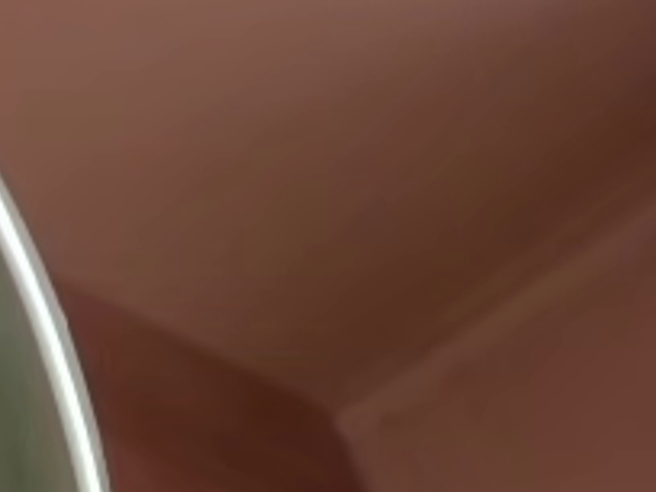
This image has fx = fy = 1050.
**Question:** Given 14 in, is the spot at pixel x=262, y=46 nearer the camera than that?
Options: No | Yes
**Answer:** No

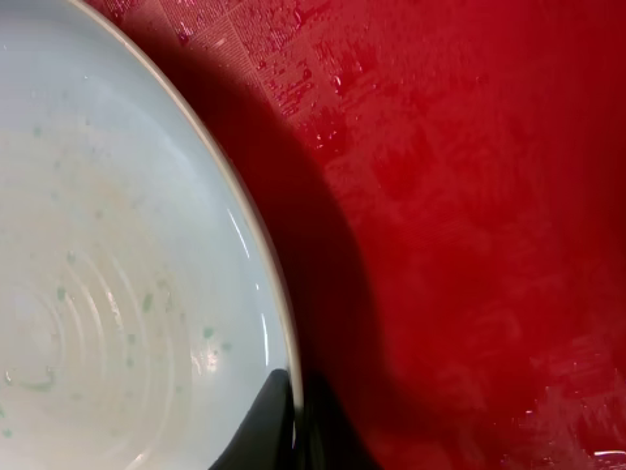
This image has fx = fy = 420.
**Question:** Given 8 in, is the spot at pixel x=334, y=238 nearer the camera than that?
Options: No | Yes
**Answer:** Yes

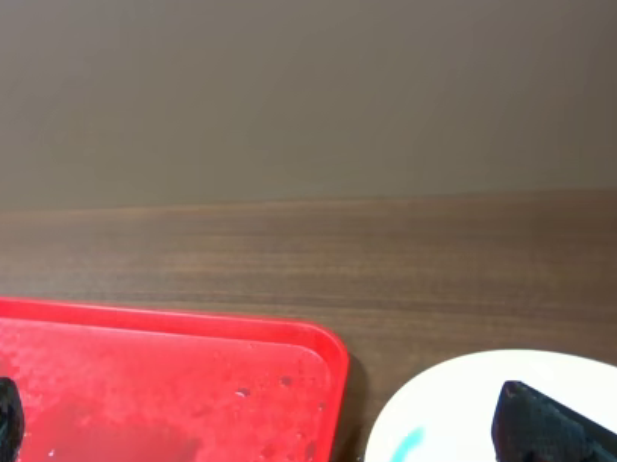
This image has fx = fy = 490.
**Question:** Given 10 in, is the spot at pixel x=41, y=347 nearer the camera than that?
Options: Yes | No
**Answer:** No

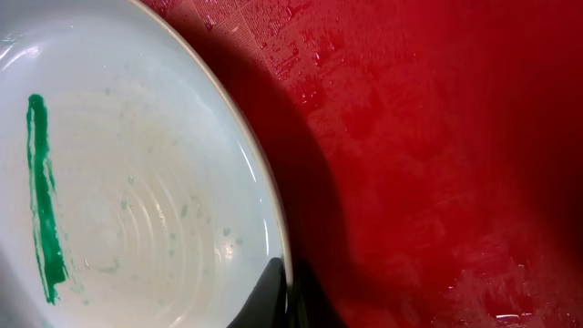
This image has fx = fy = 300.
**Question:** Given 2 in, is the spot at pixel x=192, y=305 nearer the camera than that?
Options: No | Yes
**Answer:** No

